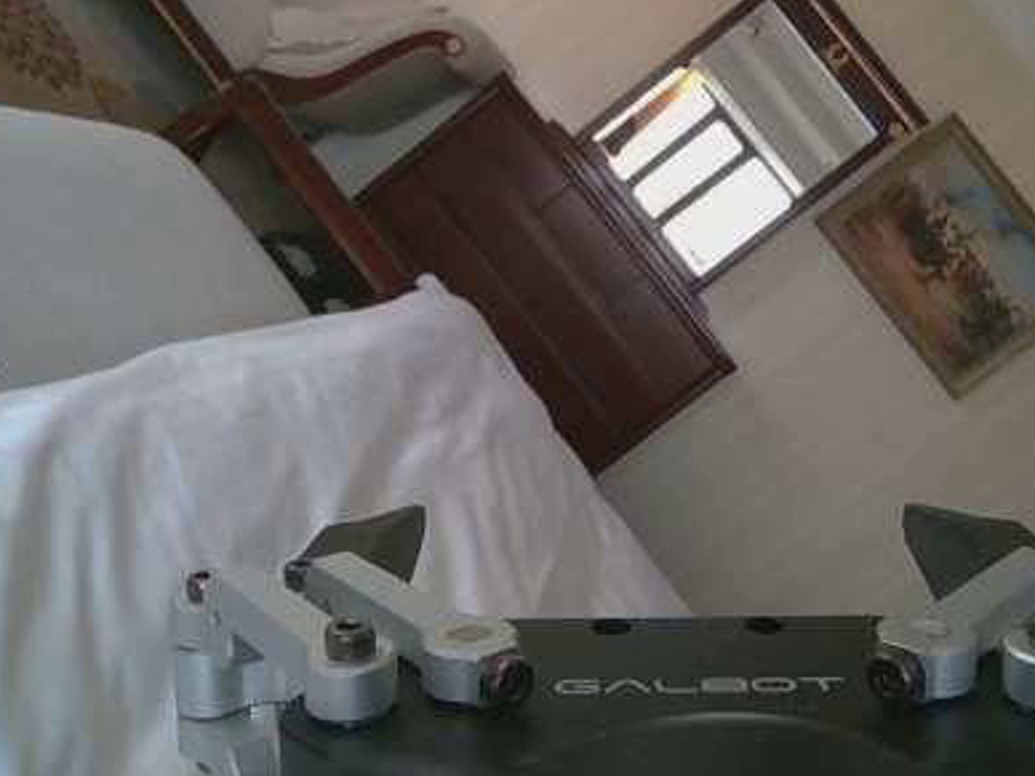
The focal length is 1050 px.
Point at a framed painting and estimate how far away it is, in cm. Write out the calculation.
Location: (958, 260)
Opposite edges: (883, 166), (1026, 345)
Span in the image = √((1026 − 883)² + (345 − 166)²) = 229 px
Real span ≈ 80.5 cm
Depth = focal length × real span / span in the image = 1050 × 80.5 / 229 = 369.1 cm
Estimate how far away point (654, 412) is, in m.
3.291
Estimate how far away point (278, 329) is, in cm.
119.7
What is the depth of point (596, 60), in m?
3.712
